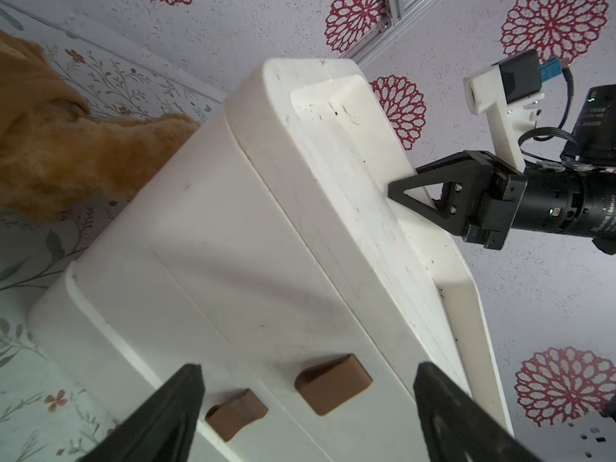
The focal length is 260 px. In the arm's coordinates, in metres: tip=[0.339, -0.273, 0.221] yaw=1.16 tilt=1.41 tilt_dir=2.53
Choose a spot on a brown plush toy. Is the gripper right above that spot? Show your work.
Brown plush toy: pixel (43, 157)
Going straight down, the gripper lands at: (78, 453)
Offset right in the picture ≈ -0.131 m
Offset up in the picture ≈ 0.127 m
Picture right, in the arm's axes = (cos(yaw), sin(yaw)) = (cos(1.16), sin(1.16)) = (0.399, 0.917)
Picture up, in the arm's axes = (-sin(yaw), cos(yaw)) = (-0.917, 0.399)
Move = offset right · picture right + offset up · picture up = -0.131 · (0.399, 0.917) + 0.127 · (-0.917, 0.399) = (-0.169, -0.069) m
Goal = tip + move = (0.339, -0.273) + (-0.169, -0.069) = (0.170, -0.342) m
Length of the move = √((-0.169)² + (-0.069)²) = 0.183 m
Lined up (within 0.02 m)? 0.183 ≥ 0.02, so no
